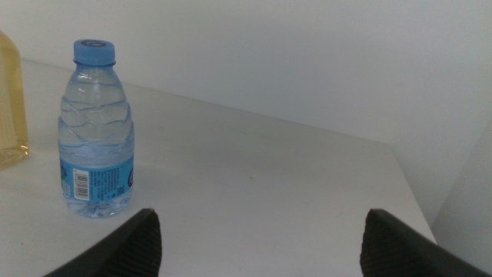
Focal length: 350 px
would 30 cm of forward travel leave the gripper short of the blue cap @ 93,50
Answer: No
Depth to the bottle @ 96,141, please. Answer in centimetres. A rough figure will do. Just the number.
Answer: 31
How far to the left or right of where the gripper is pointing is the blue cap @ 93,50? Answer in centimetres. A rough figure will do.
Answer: left: 13
